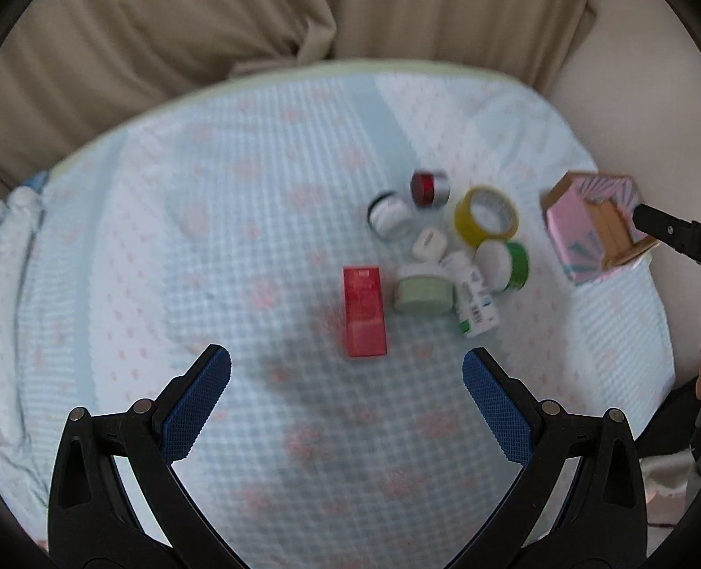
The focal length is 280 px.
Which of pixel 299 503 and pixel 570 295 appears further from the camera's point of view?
pixel 570 295

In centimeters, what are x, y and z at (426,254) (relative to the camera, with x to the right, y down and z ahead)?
(9.6, -3.7, 34.1)

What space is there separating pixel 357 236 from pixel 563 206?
343 mm

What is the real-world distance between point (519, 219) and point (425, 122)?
24.7 centimetres

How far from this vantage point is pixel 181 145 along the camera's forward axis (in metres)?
0.383

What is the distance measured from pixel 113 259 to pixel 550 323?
0.679 metres

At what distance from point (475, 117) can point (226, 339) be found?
60.8 centimetres

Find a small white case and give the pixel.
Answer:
[429, 244]

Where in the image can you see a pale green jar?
(422, 294)

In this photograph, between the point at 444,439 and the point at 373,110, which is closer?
the point at 444,439

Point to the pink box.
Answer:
(591, 225)

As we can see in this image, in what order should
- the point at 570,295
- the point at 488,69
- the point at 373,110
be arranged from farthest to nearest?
the point at 488,69, the point at 373,110, the point at 570,295

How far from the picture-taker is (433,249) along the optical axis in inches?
13.63

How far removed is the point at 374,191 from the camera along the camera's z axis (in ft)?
1.244

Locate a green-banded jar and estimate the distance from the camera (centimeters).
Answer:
[504, 265], 30.1 centimeters

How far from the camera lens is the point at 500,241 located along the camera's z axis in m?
0.316

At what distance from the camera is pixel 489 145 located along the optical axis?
0.439 metres

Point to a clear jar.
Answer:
(389, 215)

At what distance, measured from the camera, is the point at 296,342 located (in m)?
0.306

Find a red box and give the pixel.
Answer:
(363,310)

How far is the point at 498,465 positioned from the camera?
0.263 m

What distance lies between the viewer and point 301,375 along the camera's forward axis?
0.293 metres

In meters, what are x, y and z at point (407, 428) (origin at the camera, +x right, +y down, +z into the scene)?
(0.065, 0.165, 0.281)
